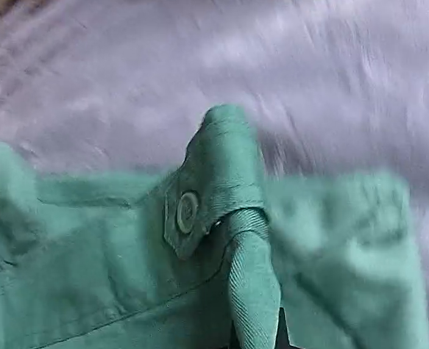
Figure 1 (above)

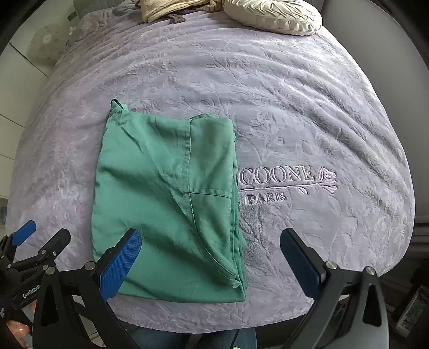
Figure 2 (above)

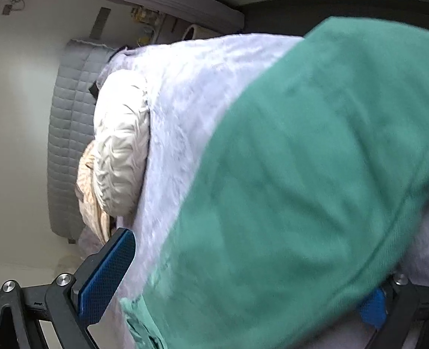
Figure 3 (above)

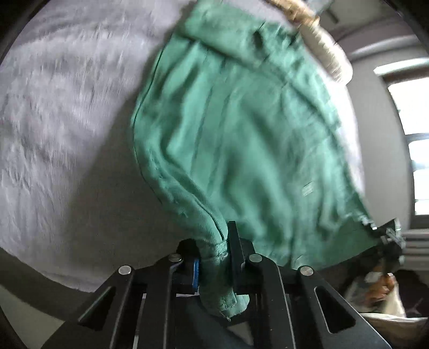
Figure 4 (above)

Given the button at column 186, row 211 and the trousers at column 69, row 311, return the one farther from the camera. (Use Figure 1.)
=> The trousers.
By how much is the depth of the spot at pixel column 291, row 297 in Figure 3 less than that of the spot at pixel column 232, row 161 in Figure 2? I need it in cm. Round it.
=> 11 centimeters.
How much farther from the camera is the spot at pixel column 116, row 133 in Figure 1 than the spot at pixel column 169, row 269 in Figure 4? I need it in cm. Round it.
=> 15 centimeters.
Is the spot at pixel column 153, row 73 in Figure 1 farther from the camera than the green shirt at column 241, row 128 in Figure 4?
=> Yep.
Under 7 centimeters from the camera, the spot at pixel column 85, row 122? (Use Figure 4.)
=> Nope.
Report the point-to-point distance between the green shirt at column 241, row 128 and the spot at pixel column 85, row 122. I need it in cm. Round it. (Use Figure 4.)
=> 18 centimeters.
